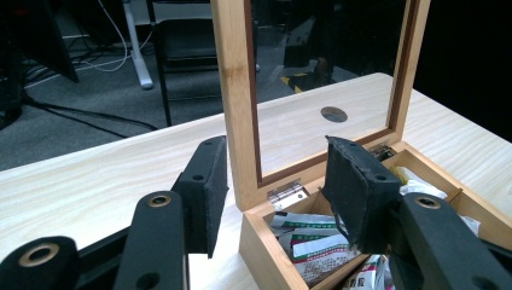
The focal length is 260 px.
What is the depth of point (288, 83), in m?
0.216
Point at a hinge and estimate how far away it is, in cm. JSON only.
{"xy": [289, 193], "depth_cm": 24.7}
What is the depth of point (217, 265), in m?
0.265
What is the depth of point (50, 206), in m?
0.294
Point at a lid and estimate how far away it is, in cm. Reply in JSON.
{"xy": [278, 129], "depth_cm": 22.9}
